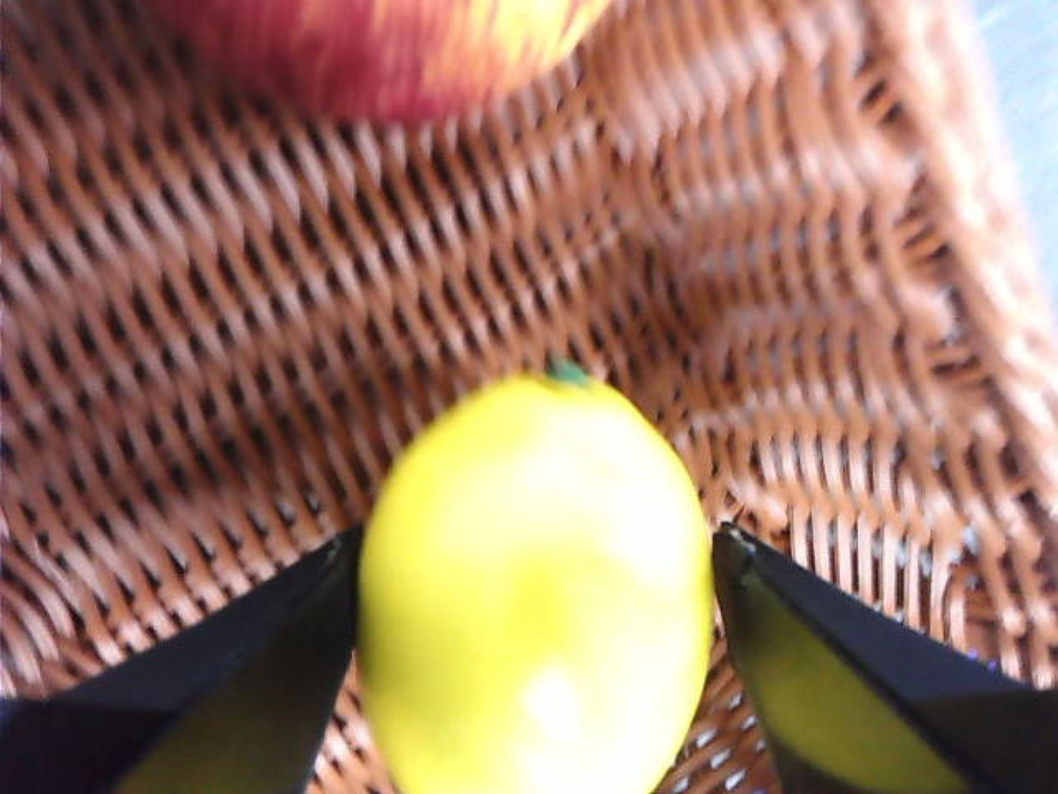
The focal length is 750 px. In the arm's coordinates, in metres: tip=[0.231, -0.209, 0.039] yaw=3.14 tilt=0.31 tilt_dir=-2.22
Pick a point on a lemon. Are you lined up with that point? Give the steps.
Lemon: pixel (538, 586)
Spot straight below the gripper: (541, 549)
Gap right in the picture ≈ -0.005 m
Gap up in the picture ≈ 0.003 m
Picture right, in the arm's axes = (cos(yaw), sin(yaw)) = (cos(3.14), sin(3.14)) = (-1.000, 0.002)
Picture up, in the arm's axes = (-sin(yaw), cos(yaw)) = (-0.002, -1.000)
Move = gap right × picture right + gap up × picture up = -0.005 × (-1.000, 0.002) + 0.003 × (-0.002, -1.000) = (0.005, -0.003) m
Goal = tip + move = (0.231, -0.209) + (0.005, -0.003) = (0.236, -0.212) m
Length of the move = √(0.005² + (-0.003)²) = 0.006 m
Lined up (within 0.02 m)? 0.006 < 0.02, so yes
